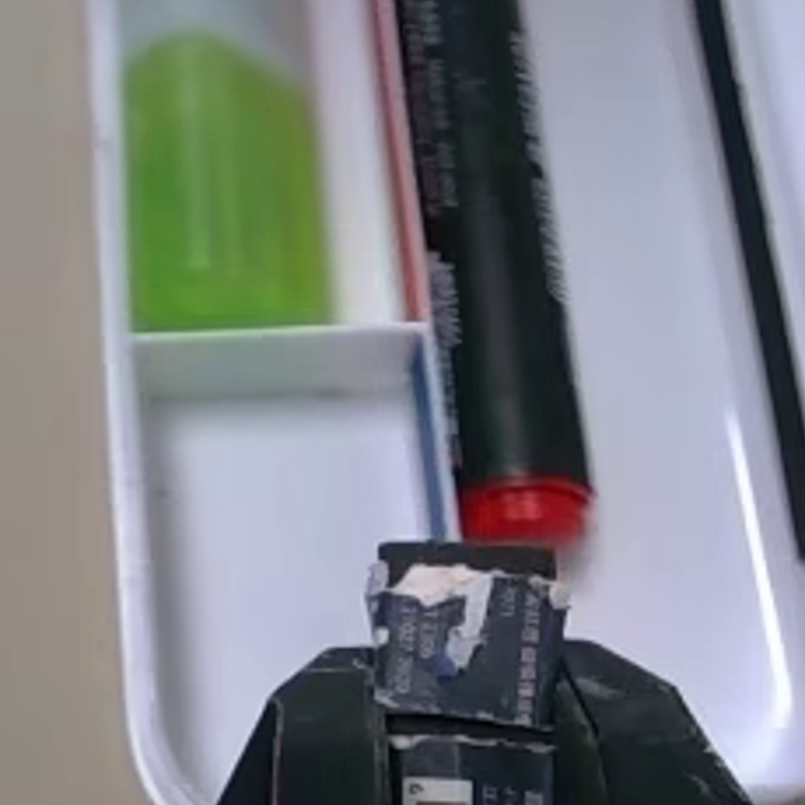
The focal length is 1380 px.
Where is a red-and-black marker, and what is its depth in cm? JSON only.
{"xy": [470, 99], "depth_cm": 17.8}
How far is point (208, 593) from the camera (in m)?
0.169
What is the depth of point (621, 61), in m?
0.196
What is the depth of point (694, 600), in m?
0.173
